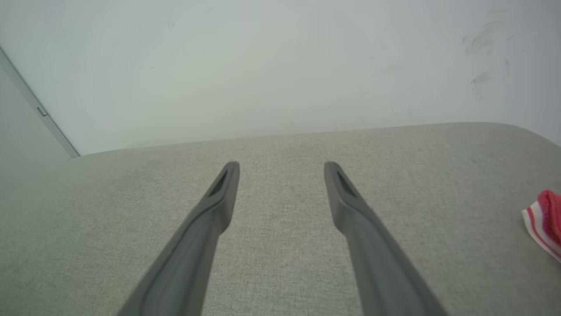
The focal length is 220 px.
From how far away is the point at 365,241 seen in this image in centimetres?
6.8

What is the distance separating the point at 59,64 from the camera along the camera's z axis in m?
0.66

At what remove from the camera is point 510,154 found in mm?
283

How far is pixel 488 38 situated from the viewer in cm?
45.1

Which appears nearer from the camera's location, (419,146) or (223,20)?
(419,146)

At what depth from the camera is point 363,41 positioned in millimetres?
500

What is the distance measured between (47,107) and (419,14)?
48.87 inches

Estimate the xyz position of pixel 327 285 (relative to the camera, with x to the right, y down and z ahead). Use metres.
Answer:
(0.041, 0.111, 0.181)

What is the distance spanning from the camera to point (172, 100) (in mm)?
666

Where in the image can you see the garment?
(543, 221)

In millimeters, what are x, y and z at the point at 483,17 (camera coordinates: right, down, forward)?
(442, -297, 434)

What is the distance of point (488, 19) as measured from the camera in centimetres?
43.4

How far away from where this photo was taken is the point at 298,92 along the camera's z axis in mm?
588

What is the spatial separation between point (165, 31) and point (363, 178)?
61.5 centimetres

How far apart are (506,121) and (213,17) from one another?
2.636 ft

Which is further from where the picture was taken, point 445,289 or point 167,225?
point 167,225

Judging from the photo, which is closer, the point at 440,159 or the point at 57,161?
the point at 440,159

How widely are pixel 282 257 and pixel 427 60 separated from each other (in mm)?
556
